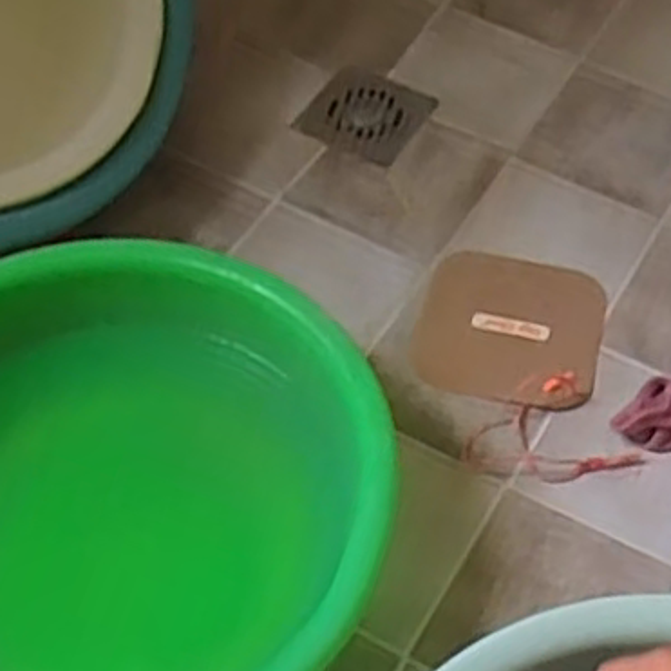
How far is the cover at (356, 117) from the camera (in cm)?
97.2
